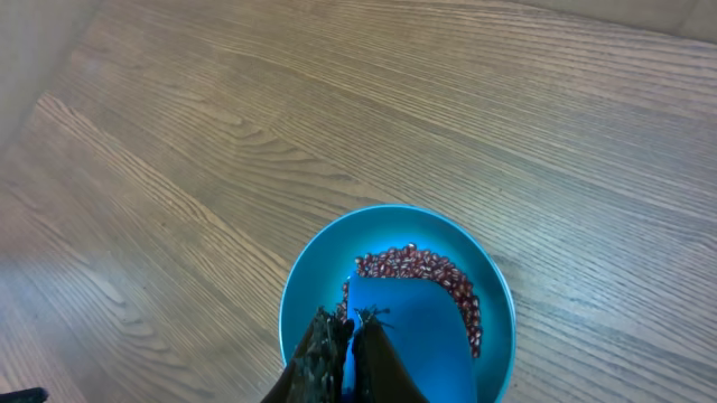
### Tell which is farther away: the spot at (334, 311) or the spot at (124, 171).
A) the spot at (124, 171)
B) the spot at (334, 311)
A

### In this picture, how far from the camera is the spot at (326, 195)?
A) 18.8 centimetres
B) 40.9 centimetres
B

### What's the camera depth reading for the spot at (59, 134)?
A) 134.3 centimetres
B) 91.8 centimetres
C) 42.9 centimetres
D) 62.7 centimetres
D

### In this picture, how far from the camera is the spot at (419, 133)?
A) 38.9 centimetres
B) 20.9 centimetres
C) 72.6 centimetres
A

### what is distance of the spot at (368, 224) to the camera
A) 29.4 centimetres
B) 19.0 centimetres
A

### Find the distance between the spot at (101, 256) and the camera.
A) 101.8 centimetres
B) 51.2 centimetres
C) 12.9 centimetres
D) 25.7 centimetres
B

